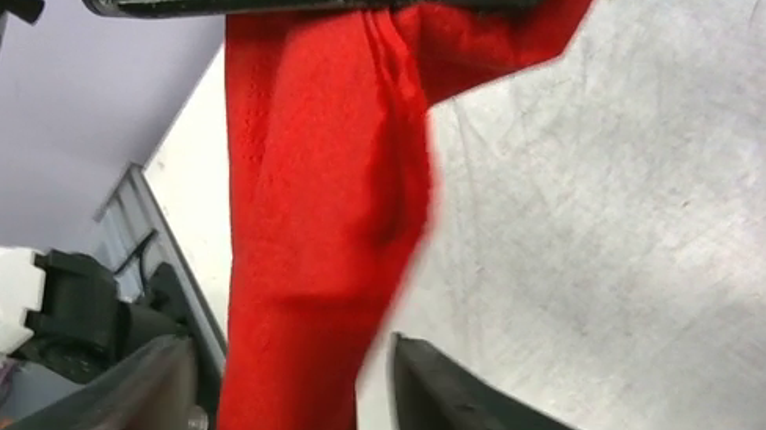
Input: how far from the red napkin at 331,93 are the gripper tips right now
Give it in centimetres. Tell me briefly.
Output: approx 7.6 cm
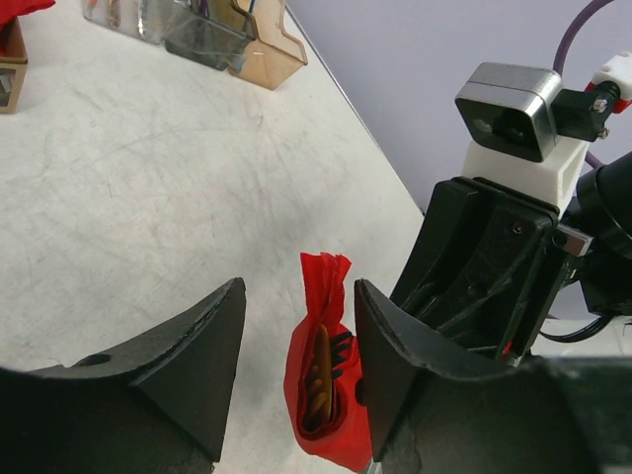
Input: how far from the red napkin at 321,271 are the gripper tips right now
Give it in centimetres. Tell me briefly.
Output: approx 1.0 cm
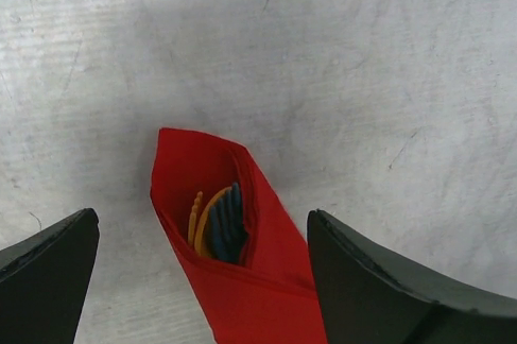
Input: how far from the blue fork at 227,233 are the gripper tips right now
Give it in centimetres. Tell me briefly.
Output: approx 3.8 cm
